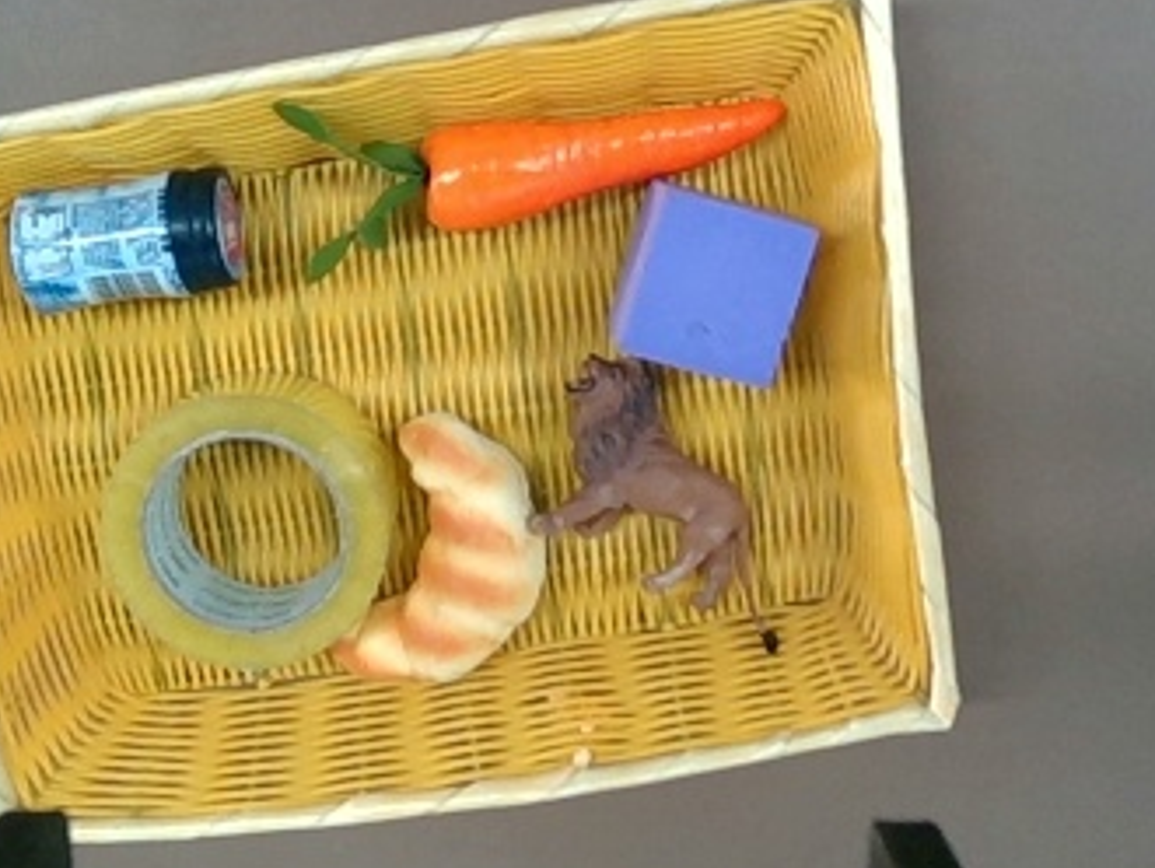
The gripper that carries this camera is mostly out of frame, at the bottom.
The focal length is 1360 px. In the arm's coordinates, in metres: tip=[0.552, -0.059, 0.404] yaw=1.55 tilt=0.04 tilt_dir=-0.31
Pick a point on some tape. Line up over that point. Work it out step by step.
Tape: pixel (218, 617)
Where the gripper would land: (548, 350)
Offset right in the picture ≈ -0.131 m
Offset up in the picture ≈ -0.100 m
Picture right, in the arm's axes = (cos(yaw), sin(yaw)) = (cos(1.55), sin(1.55)) = (0.021, 1.000)
Picture up, in the arm's axes = (-sin(yaw), cos(yaw)) = (-1.000, 0.021)
Move = offset right × picture right + offset up × picture up = -0.131 × (0.021, 1.000) + (-0.100) × (-1.000, 0.021) = (0.097, -0.133) m
New position = tip + move = (0.552, -0.059) + (0.097, -0.133) = (0.649, -0.192) m
Distance to move = √(0.097² + (-0.133)²) = 0.165 m
Already lined up (within 0.02 m)? 0.165 ≥ 0.02, so no
